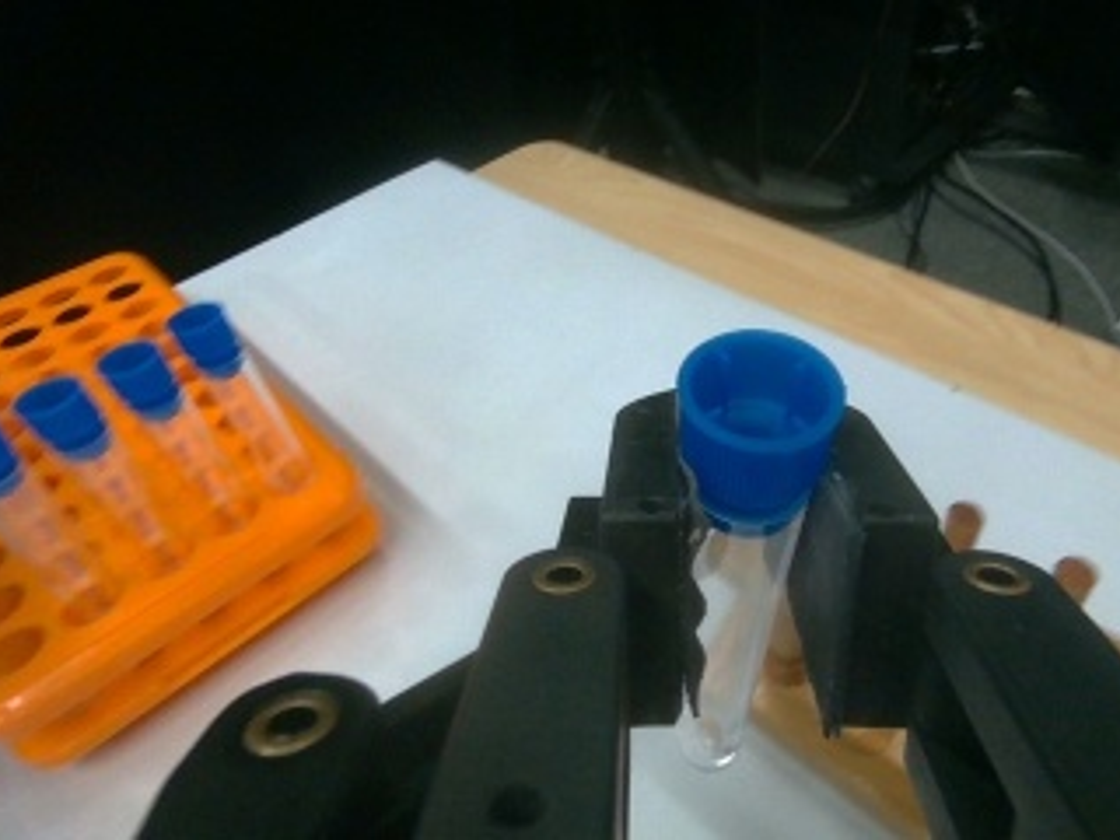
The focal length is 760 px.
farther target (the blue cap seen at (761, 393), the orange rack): the orange rack
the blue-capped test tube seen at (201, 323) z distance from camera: 21.8 cm
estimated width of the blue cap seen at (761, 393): 1.4 cm
